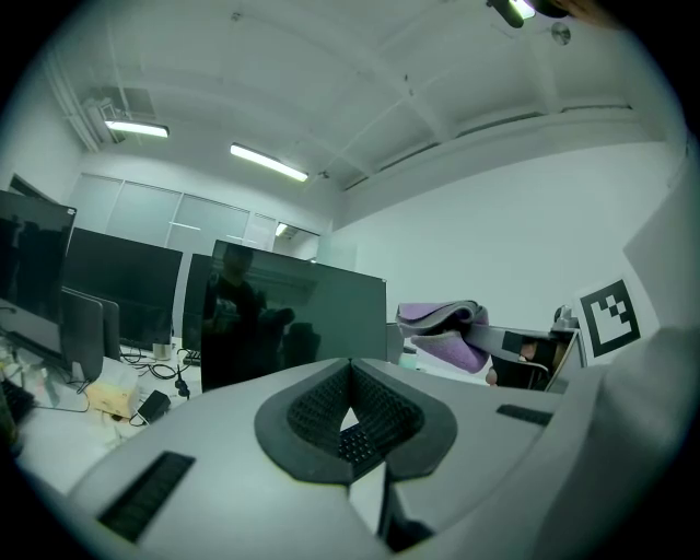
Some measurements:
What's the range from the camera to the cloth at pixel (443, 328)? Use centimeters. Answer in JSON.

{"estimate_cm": 18.1}

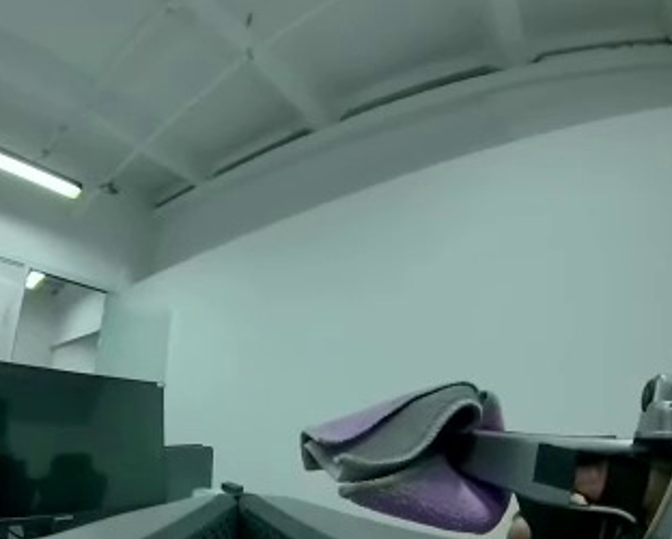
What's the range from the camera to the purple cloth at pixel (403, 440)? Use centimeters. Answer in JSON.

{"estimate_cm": 17.3}

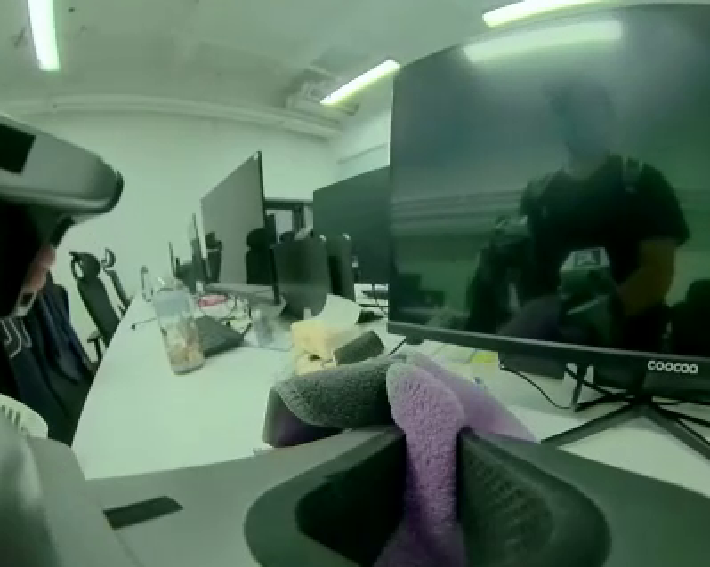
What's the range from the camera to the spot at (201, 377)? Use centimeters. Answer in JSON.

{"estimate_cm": 55.1}

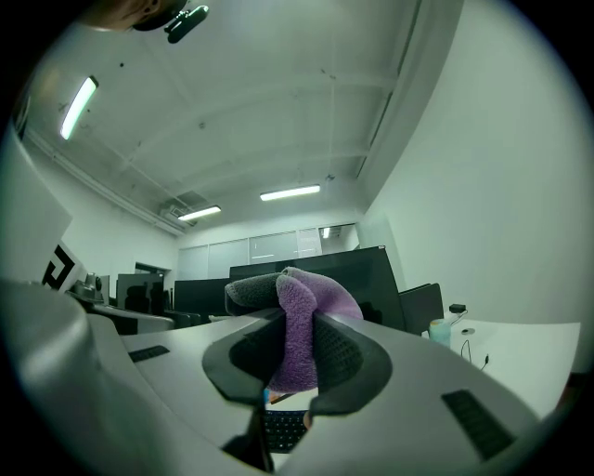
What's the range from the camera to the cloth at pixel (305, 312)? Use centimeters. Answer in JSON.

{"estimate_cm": 9.4}

